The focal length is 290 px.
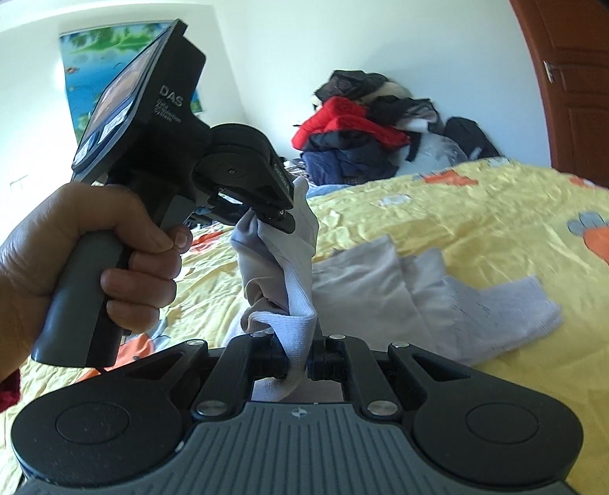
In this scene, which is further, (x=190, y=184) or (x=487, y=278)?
(x=487, y=278)

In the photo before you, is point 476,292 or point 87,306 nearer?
point 87,306

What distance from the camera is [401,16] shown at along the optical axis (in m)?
1.486

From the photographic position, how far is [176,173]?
0.152m

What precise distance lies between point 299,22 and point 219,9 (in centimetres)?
120.1

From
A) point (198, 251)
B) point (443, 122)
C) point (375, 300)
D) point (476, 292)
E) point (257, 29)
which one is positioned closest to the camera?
point (476, 292)

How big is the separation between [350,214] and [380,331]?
35.9 centimetres

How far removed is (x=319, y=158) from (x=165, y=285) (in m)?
1.485

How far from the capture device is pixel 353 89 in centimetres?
150.2

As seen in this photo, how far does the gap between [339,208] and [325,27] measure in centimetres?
210.7

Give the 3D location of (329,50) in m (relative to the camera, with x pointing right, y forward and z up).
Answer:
(0.211, 1.939, 1.571)

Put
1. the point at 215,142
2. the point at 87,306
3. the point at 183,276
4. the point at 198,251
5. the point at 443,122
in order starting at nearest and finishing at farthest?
the point at 87,306, the point at 215,142, the point at 183,276, the point at 198,251, the point at 443,122

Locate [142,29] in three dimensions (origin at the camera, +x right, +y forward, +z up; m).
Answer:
(-1.469, 1.795, 2.018)

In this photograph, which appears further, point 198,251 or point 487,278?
point 198,251

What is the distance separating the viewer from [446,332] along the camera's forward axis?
0.174 m

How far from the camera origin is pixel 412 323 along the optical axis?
7.90 inches

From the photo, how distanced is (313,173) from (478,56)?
139.6 centimetres

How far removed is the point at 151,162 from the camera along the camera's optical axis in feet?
0.445

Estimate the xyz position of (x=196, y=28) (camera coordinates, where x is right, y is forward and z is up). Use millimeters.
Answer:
(-1097, 2222, 2275)

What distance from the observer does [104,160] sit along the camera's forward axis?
114mm

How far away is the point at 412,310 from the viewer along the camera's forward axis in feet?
0.697

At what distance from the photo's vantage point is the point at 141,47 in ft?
6.032

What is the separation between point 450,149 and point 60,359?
1698 mm
